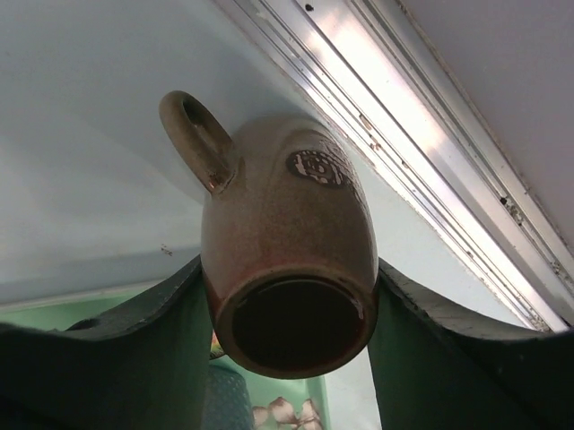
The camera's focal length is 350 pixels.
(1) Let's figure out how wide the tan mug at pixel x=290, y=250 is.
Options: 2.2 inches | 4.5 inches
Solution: 2.2 inches
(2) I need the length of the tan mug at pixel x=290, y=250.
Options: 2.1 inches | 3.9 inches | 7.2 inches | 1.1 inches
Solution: 3.9 inches
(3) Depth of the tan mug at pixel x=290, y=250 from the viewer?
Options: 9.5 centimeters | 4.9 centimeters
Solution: 9.5 centimeters
